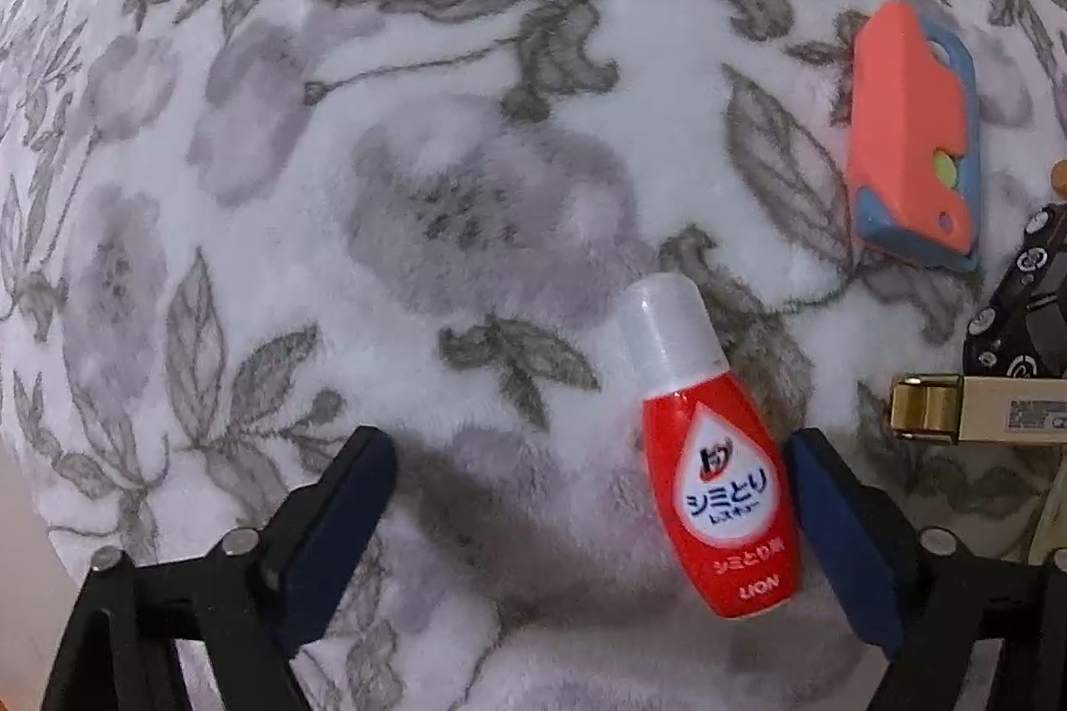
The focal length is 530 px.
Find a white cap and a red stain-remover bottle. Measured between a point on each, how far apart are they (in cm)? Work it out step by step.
White cap: pixel (664, 322), depth ≈ 10.5 cm
Red stain-remover bottle: pixel (716, 473), depth ≈ 9.6 cm
Gap across the image ≈ 3.1 cm
Depth gap = 10.5 - 9.6 = 0.9 cm
Straight-line distance = sqrt(gap across the image^2 + depth gap^2) = sqrt(3.1^2 + 0.9^2) = 3.2 cm
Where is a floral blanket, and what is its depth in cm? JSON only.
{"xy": [432, 25], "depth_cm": 13.0}
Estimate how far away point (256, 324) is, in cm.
11.8
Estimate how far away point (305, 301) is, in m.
0.119
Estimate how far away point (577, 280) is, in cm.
12.1
